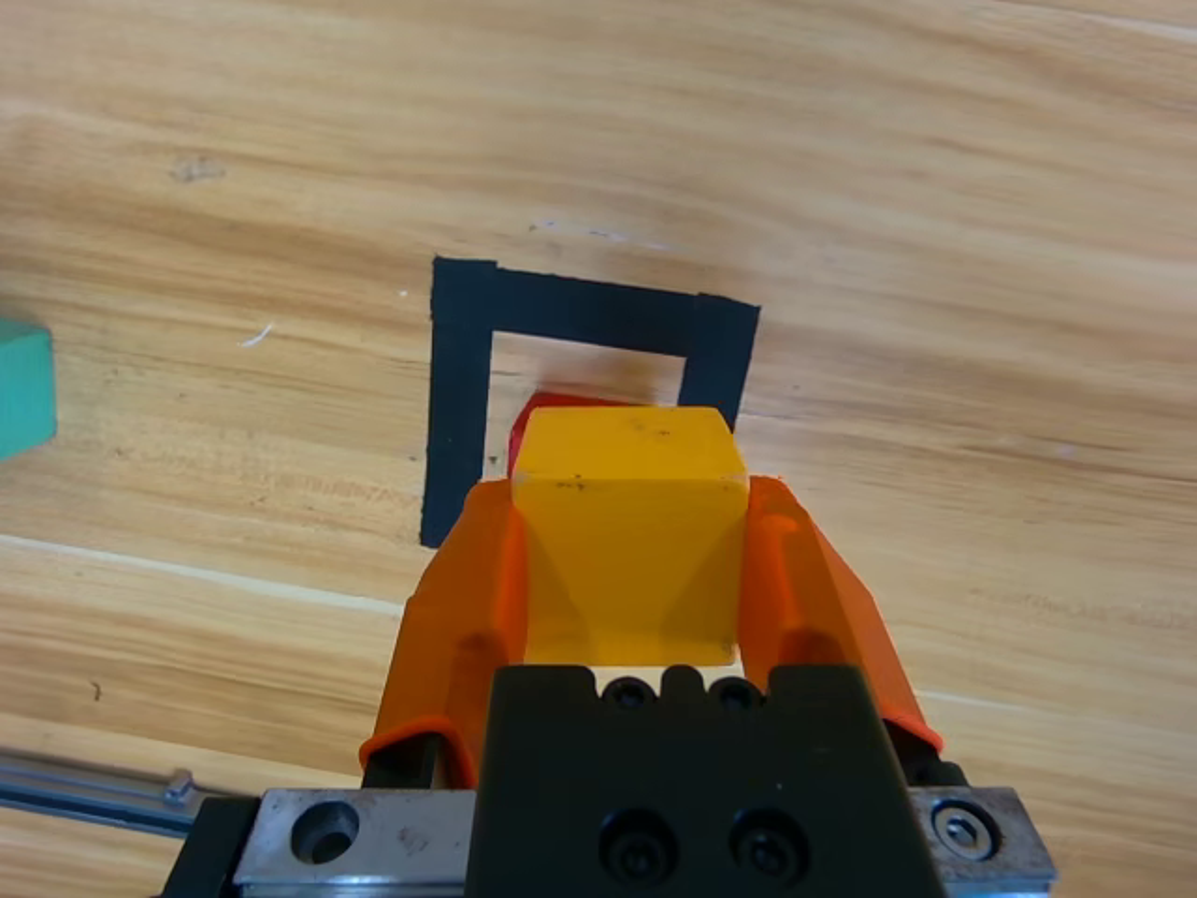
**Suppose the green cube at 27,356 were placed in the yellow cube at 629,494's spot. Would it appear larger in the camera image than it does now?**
yes

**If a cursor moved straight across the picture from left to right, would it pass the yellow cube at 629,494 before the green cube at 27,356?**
no

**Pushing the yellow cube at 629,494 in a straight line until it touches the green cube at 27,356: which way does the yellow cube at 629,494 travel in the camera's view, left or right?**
left

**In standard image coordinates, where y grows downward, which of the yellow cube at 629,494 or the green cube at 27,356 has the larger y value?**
the yellow cube

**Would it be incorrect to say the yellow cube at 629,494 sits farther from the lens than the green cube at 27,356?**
yes

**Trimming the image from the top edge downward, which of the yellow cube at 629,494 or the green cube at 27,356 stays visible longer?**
the yellow cube

